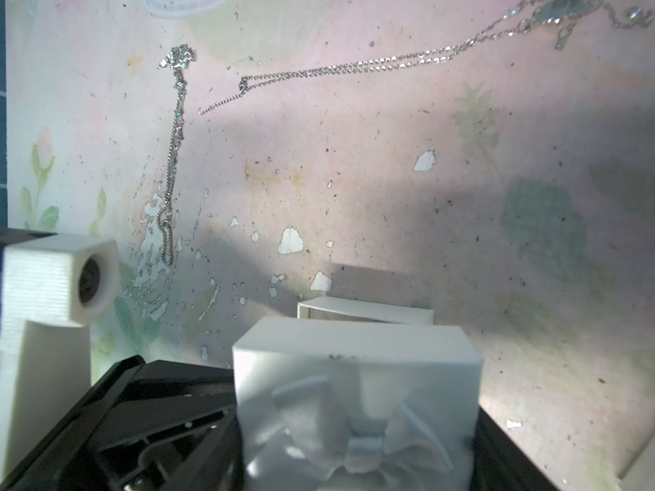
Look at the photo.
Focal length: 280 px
Input: What's the camera depth reading for pixel (412, 54)? Report lengths in mm. Answer in JSON.
Output: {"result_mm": 157}
Input: Does the lift-off lid @ (355, 353) sit beyond the 100 mm mark from the camera? Answer in JSON.
Output: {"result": false}
Input: How far is pixel (26, 17) from me, looking through this camera? Report lengths in mm. Answer in JSON.
Output: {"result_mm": 384}
Input: Compared to pixel (429, 122), how much farther from the lens is pixel (204, 264)? Report lengths in mm. Answer in JSON.
Output: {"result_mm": 88}
Input: Can you estimate how far pixel (204, 264) is from the lift-off lid @ (355, 353)? Report lengths in mm. Answer in JSON.
Output: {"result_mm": 202}
Input: Which of pixel (591, 135) and pixel (172, 305) is at the greater distance from the camera? Answer in JSON.
Output: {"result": "pixel (172, 305)"}
